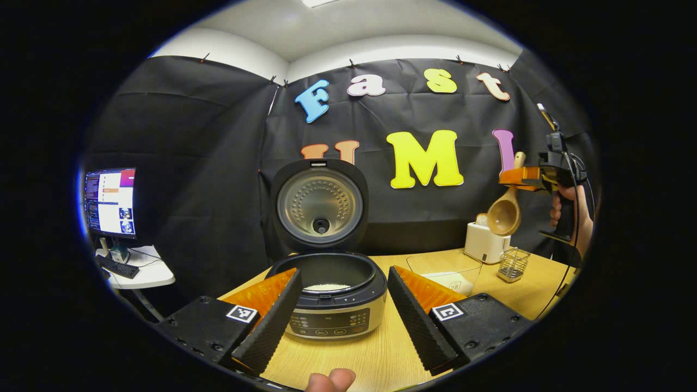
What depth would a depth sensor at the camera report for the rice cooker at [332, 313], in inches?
7.0 inches
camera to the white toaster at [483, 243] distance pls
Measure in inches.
19.1 inches
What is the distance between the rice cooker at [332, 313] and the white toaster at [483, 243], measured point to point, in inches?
24.2 inches
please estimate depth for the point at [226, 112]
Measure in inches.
27.5 inches
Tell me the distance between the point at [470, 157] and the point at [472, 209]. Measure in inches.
10.5 inches
